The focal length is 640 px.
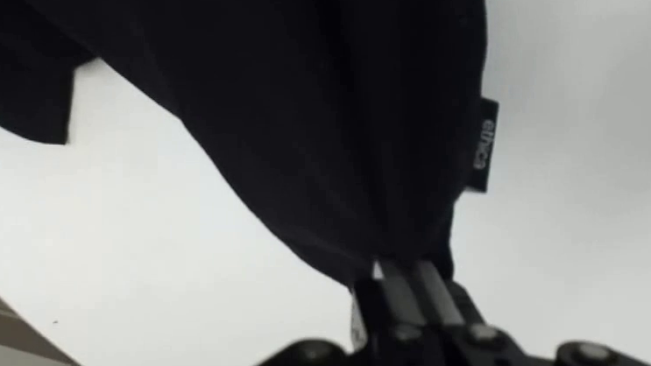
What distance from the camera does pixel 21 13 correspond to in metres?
0.384

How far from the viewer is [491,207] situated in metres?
0.452

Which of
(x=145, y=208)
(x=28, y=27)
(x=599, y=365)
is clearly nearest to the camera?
(x=599, y=365)

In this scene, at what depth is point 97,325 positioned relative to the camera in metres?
0.531

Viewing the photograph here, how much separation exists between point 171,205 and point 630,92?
311mm

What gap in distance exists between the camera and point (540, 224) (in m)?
0.455

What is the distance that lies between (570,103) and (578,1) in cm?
6.2

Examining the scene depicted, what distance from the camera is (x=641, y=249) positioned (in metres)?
0.461

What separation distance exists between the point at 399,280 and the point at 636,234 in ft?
1.173

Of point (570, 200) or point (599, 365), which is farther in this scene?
point (570, 200)

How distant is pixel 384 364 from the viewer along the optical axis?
11.7 centimetres

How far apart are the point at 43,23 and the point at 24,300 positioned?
0.255 meters

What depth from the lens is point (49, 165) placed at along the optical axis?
0.456 m

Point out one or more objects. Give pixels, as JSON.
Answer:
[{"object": "black shirt", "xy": [293, 92]}]

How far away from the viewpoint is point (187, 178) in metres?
0.454

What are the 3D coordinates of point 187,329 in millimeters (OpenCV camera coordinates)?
(-116, 123, 526)

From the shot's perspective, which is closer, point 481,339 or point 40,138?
point 481,339

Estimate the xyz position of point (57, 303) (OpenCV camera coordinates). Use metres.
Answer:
(-0.226, 0.101, 0.522)
